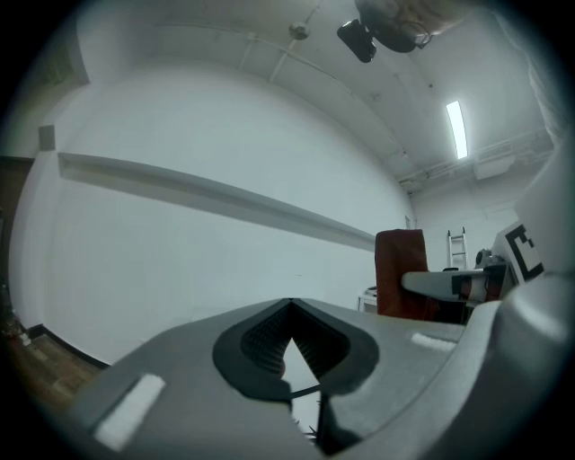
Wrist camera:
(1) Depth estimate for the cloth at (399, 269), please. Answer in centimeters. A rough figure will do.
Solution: 15 cm
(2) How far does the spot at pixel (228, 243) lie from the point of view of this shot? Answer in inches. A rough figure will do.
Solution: 31 in
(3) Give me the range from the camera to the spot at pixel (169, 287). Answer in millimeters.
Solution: 575 mm
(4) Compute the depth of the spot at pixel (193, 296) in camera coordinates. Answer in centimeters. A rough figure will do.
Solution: 63 cm
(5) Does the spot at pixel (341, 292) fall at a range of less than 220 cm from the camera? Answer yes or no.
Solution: Yes
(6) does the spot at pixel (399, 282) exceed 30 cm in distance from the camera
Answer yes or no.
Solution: No
